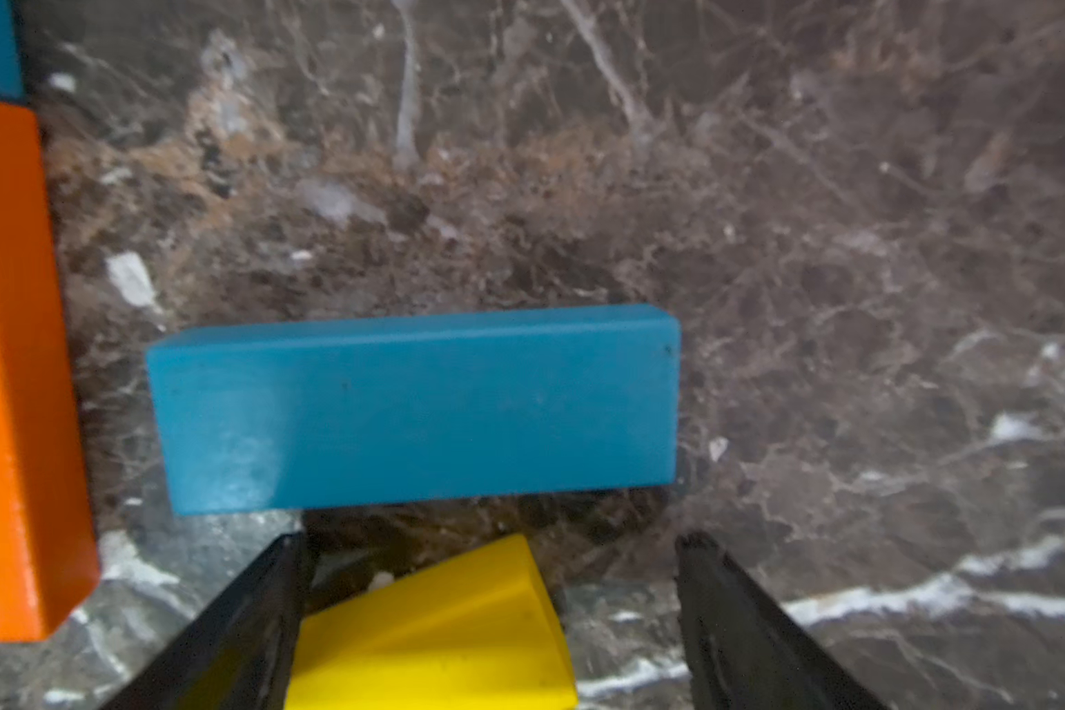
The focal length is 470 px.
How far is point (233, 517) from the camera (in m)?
0.10
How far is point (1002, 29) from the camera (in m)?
0.09
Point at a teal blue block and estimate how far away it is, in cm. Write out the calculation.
Location: (313, 414)
Edge pixels: (158, 423), (677, 394)
Size in the image = sqrt((677 - 158)**2 + (423 - 394)**2) = 520 px
Real size ~ 8.9 cm
Depth = focal length * real size / size in the image = 470 * 8.9 / 520 = 8.0 cm
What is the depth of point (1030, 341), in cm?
9.9
